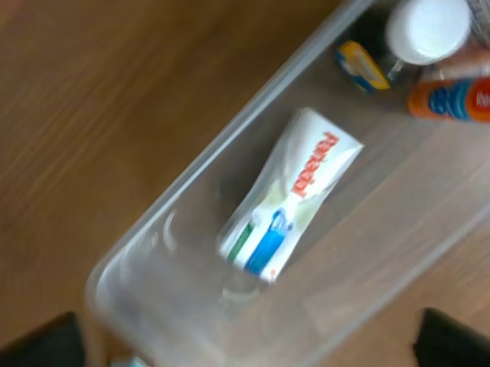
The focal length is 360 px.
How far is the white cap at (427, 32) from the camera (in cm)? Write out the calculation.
Real size: about 3.6 cm
Edges: (386, 32), (469, 32)
Apparent size = 469 - 386 = 83 px
Depth = focal length * real size / apparent size = 360 * 3.6 / 83 = 15.6 cm
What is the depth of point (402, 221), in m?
0.306
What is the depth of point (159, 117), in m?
0.278
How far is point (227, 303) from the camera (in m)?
0.319
